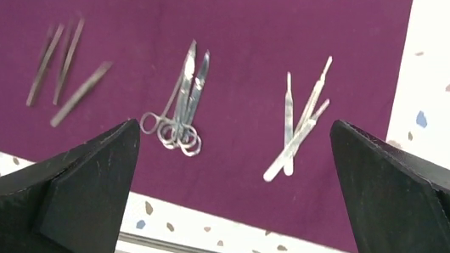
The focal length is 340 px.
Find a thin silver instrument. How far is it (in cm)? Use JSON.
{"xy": [88, 85], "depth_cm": 46.0}
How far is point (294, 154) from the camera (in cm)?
40.5
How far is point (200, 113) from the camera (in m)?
0.429
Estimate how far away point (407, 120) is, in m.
0.384
